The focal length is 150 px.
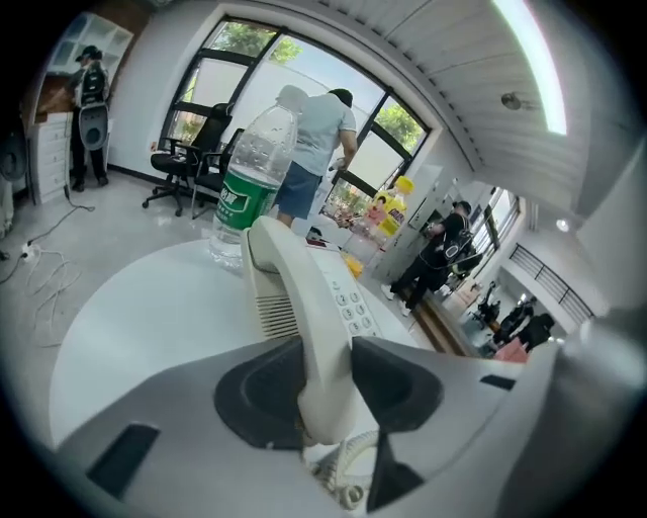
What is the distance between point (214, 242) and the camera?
0.559ft

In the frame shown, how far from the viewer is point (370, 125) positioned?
5.578 feet

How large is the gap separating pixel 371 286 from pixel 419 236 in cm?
107.2

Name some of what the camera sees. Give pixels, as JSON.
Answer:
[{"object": "clear water bottle", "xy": [249, 182]}, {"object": "handset", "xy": [302, 304]}]

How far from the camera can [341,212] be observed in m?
2.35

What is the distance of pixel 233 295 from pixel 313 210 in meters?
1.67

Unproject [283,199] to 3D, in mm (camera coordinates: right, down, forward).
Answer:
(-308, -446, 1052)

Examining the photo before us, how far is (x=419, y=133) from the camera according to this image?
6.082 feet

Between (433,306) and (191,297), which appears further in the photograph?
(433,306)

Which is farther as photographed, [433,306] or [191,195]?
[433,306]

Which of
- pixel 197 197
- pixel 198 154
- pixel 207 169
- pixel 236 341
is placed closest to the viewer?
pixel 236 341

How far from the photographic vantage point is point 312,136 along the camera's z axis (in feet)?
2.63

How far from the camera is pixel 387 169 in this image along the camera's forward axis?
2.17 meters

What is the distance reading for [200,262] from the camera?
16.7cm

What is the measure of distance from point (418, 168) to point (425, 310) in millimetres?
2218

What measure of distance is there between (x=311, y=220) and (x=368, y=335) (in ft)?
5.60

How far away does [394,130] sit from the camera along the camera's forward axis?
5.932 feet

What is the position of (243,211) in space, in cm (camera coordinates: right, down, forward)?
(-8.9, -5.3, 14.9)
